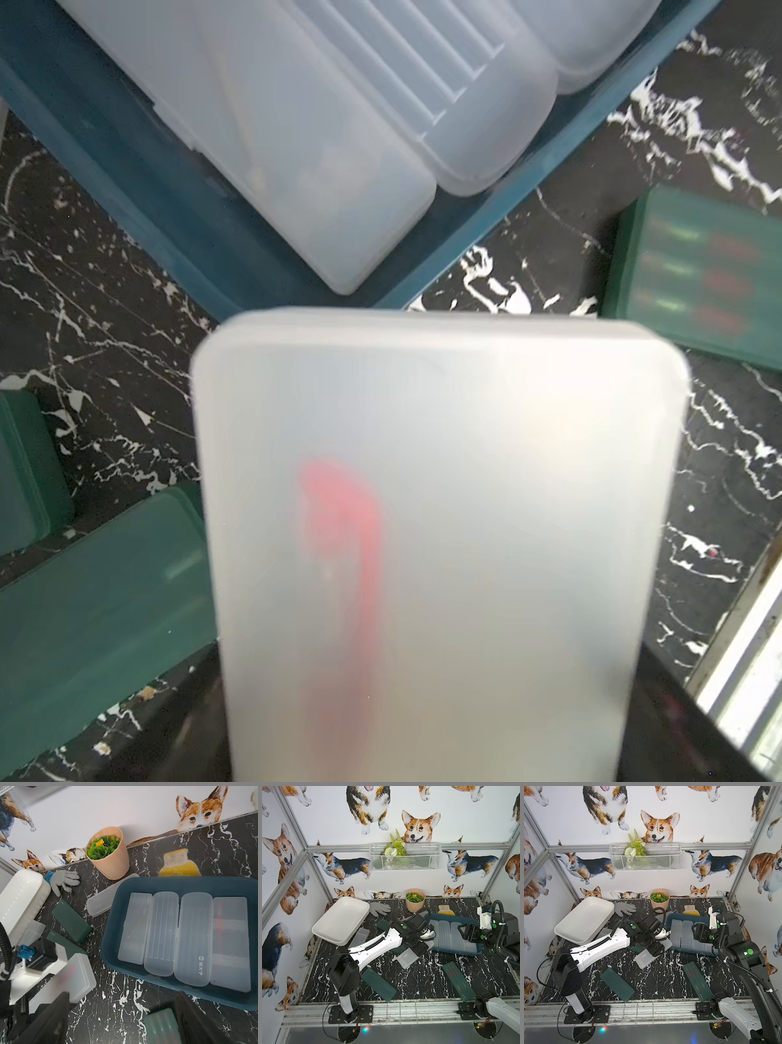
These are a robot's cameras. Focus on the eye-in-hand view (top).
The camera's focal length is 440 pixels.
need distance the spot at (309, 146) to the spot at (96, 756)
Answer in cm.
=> The direct distance between the spot at (309, 146) and the spot at (96, 756) works out to 30.1 cm.
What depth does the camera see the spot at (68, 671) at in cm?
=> In this image, the depth of the spot at (68, 671) is roughly 21.3 cm.
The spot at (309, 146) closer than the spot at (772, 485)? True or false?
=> true
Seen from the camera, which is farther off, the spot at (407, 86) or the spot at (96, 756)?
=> Out of the spot at (407, 86) and the spot at (96, 756), the one further from the camera is the spot at (96, 756).
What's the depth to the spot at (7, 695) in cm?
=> Relative to the camera, the spot at (7, 695) sits at a depth of 21.3 cm.
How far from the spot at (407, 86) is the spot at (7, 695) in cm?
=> The distance of the spot at (7, 695) from the spot at (407, 86) is about 31.6 cm.
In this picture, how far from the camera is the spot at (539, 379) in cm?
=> The depth of the spot at (539, 379) is 5.9 cm.
